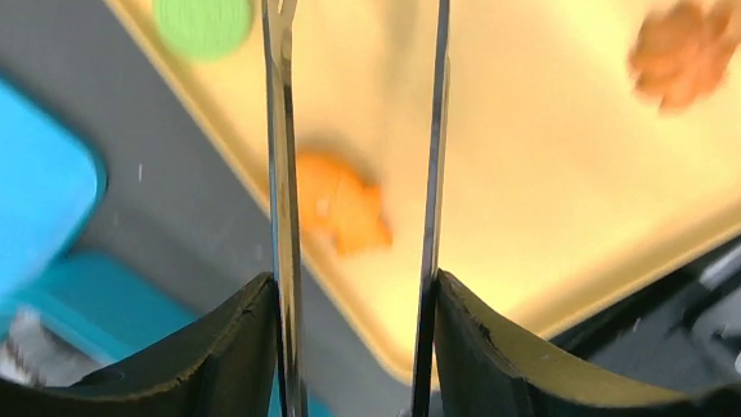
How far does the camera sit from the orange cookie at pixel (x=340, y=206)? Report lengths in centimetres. I'd estimate 23.3 centimetres.
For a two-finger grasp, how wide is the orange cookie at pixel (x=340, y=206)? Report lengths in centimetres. 3.8 centimetres
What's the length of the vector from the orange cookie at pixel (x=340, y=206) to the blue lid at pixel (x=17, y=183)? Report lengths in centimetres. Roughly 17.0 centimetres.
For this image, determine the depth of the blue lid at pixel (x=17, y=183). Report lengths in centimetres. That's 25.7 centimetres.
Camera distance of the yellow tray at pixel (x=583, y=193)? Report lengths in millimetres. I'd say 238 millimetres.
